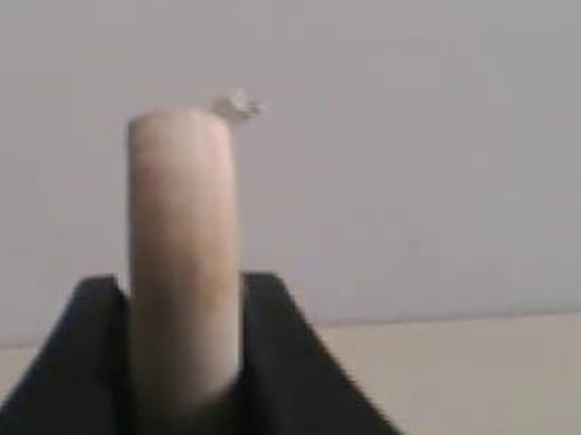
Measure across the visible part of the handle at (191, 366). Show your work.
Physical size ≈ 1.0 cm
Edges: (131, 367), (241, 366)
Apparent size = sqrt((241 - 131)^2 + (367 - 366)^2) = 110 px
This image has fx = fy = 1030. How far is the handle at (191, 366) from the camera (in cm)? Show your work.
Distance from the camera = focal length * physical size / apparent size = 1030 * 1.0 / 110 = 9.4 cm
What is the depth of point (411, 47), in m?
0.486
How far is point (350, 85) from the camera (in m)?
0.493
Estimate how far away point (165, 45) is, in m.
0.485
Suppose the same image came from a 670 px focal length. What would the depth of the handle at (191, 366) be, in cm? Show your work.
Distance from the camera = focal length * physical size / apparent size = 670 * 1.0 / 110 = 6.1 cm
